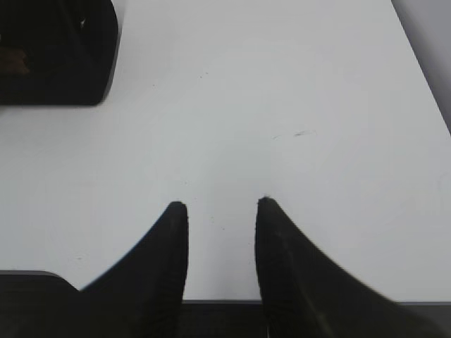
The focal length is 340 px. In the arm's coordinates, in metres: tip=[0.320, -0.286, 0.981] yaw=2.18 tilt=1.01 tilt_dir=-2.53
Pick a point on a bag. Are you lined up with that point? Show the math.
Bag: pixel (57, 57)
Spot straight below the gripper: (218, 321)
Error right in the image ≈ -0.171 m
Error up in the image ≈ 0.249 m
Image right, in the arm's axes = (cos(yaw), sin(yaw)) = (cos(2.18), sin(2.18)) = (-0.572, 0.820)
Image up, in the arm's axes = (-sin(yaw), cos(yaw)) = (-0.820, -0.572)
Move = error right × image right + error up × image up = -0.171 × (-0.572, 0.820) + 0.249 × (-0.820, -0.572) = (-0.106, -0.283) m
Goal = tip + move = (0.320, -0.286) + (-0.106, -0.283) = (0.214, -0.569) m
Distance to move = √((-0.106)² + (-0.283)²) = 0.302 m
Lined up (within 0.02 m)? 0.302 ≥ 0.02, so no
